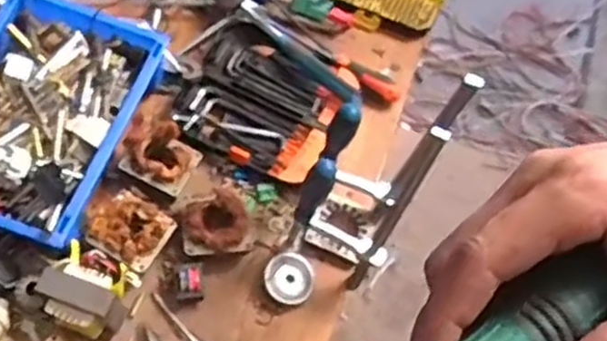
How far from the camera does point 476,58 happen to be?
2217mm

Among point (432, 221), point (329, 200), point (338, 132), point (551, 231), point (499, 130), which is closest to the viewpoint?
point (551, 231)

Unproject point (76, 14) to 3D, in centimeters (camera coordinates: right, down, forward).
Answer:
(-29.7, -20.5, 93.3)

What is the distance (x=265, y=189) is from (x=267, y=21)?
0.902 feet

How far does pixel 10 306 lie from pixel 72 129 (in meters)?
0.219

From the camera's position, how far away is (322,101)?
996mm

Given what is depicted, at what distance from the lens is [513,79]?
217.7 centimetres

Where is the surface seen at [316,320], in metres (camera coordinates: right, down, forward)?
(0.015, 0.183, 0.882)

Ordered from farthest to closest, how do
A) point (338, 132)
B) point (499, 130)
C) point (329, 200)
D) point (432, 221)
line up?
point (499, 130)
point (432, 221)
point (329, 200)
point (338, 132)

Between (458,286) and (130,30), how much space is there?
0.786 metres

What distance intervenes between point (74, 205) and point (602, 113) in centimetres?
173.7

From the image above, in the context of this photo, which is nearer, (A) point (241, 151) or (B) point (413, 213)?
(A) point (241, 151)

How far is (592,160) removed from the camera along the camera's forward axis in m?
0.237

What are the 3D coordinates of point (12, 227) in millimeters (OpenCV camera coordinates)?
(-324, 63, 782)

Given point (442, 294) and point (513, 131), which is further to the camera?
point (513, 131)

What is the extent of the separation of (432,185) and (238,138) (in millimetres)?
1005

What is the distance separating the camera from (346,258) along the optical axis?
0.914 metres

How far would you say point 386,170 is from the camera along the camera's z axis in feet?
6.633

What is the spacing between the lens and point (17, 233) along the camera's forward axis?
0.780 m

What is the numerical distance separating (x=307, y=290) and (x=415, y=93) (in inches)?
49.44

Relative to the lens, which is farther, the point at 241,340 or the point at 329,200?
the point at 329,200

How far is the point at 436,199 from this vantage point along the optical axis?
1874mm

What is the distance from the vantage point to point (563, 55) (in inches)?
89.25
